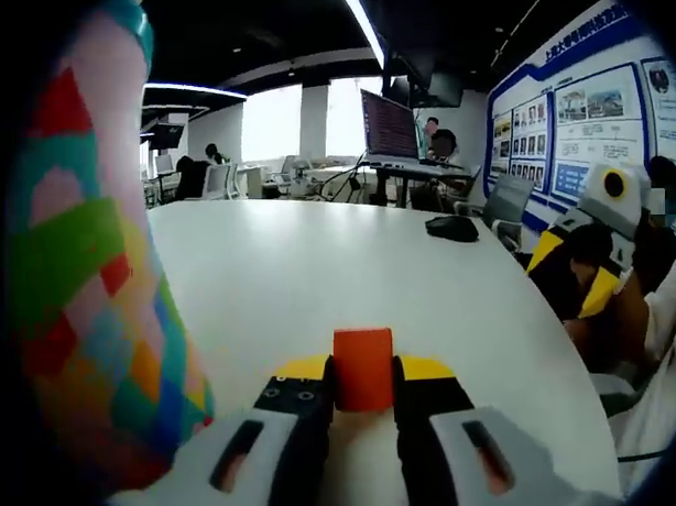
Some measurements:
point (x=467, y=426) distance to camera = 4.4 cm
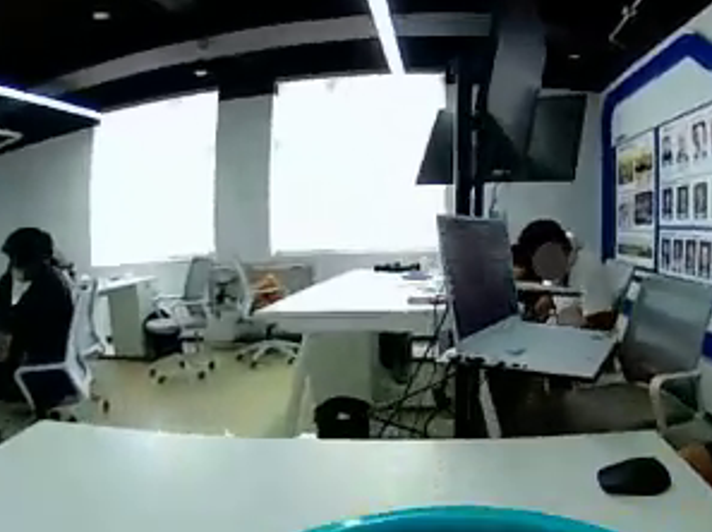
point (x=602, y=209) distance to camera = 419.0 cm
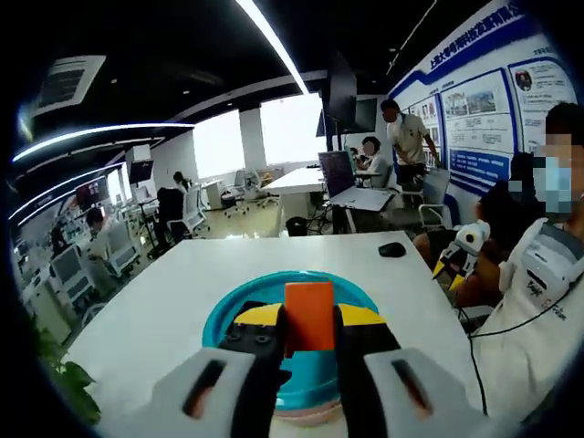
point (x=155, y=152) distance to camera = 469.7 cm
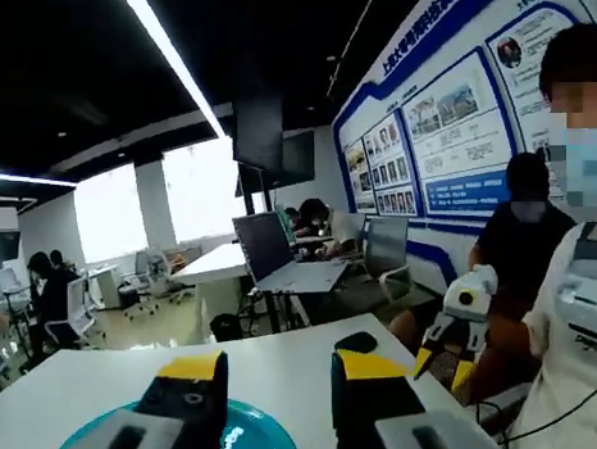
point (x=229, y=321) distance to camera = 215.6 cm
